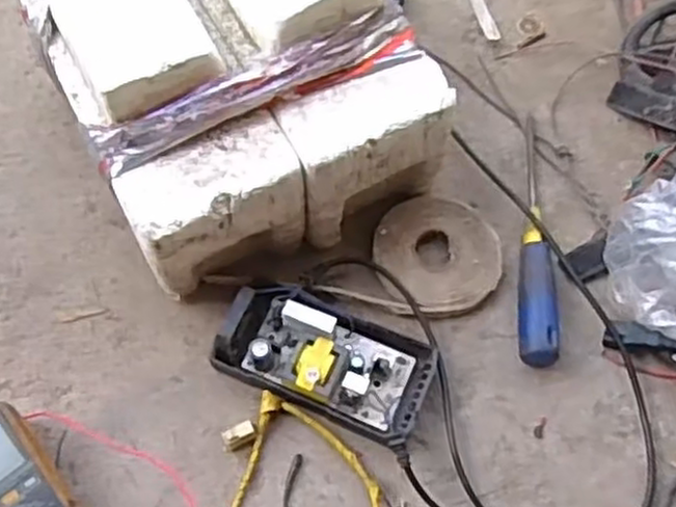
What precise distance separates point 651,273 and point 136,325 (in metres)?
0.43

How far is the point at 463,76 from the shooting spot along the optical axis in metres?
0.78

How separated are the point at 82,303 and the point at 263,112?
23.4 centimetres

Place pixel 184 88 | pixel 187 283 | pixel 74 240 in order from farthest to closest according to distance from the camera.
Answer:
pixel 74 240 → pixel 187 283 → pixel 184 88

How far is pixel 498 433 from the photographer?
0.63 meters

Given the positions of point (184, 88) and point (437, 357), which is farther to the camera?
point (437, 357)

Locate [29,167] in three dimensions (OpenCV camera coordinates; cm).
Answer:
(-29.4, -8.1, 70.7)

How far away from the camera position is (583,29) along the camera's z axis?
32.01 inches

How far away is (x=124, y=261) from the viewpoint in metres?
0.67

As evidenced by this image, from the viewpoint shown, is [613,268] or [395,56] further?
[613,268]

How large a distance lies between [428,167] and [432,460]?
24.4 centimetres

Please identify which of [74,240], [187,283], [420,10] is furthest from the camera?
[420,10]

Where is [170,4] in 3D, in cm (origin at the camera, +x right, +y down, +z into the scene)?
(-12.7, -18.7, 57.6)

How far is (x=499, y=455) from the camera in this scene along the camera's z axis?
620 millimetres

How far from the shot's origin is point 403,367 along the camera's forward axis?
63.0 centimetres

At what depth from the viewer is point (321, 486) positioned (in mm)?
590

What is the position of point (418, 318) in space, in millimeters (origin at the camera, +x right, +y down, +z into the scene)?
(66, 55, 651)

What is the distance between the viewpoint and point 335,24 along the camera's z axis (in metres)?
0.58

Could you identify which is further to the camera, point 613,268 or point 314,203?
point 613,268

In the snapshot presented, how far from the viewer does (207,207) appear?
1.788ft

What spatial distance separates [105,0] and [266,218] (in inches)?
8.18

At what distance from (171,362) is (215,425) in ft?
0.22

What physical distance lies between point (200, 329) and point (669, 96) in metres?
0.48
